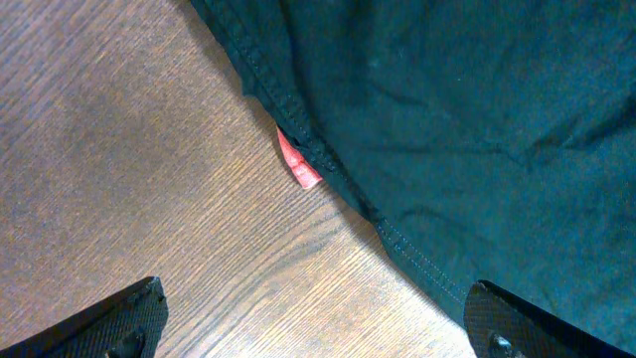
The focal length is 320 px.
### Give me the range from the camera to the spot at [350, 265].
21.8 cm.

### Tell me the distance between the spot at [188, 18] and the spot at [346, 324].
21.9 cm.

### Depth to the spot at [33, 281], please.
19.7 cm.

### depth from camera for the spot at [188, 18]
17.9 cm.

